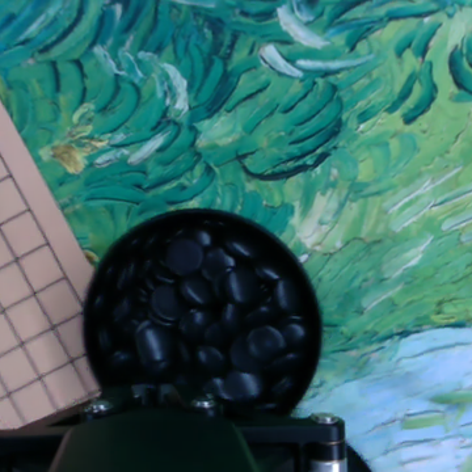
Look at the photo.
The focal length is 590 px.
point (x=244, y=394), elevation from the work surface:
35 millimeters
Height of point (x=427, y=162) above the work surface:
0 millimeters
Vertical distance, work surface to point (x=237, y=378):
35 millimeters
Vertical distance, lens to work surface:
361 millimeters
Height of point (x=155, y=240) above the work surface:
30 millimeters
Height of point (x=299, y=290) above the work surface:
40 millimeters
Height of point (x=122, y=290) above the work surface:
37 millimeters
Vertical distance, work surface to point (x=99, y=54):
0 millimeters
